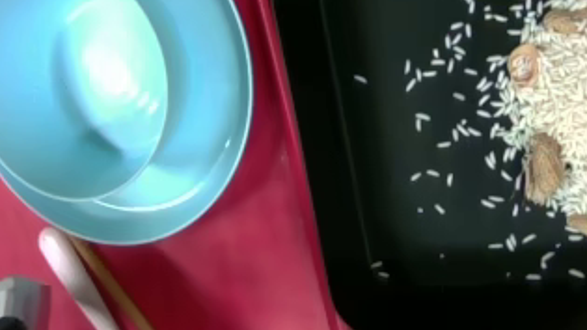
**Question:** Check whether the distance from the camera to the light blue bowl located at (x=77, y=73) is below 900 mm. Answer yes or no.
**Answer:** Yes

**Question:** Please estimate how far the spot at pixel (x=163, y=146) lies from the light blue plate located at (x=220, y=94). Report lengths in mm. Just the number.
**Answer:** 39

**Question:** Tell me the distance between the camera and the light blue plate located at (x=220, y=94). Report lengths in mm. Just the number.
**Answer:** 309

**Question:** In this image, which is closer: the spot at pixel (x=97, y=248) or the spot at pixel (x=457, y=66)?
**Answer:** spot at pixel (x=457, y=66)

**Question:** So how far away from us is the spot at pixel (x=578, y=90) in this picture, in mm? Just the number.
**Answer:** 259

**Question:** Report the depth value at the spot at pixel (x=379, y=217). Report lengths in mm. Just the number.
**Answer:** 311

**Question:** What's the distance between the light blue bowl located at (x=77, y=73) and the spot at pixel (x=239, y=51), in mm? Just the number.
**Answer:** 108

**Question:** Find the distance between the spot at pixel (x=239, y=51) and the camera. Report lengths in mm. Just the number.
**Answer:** 300

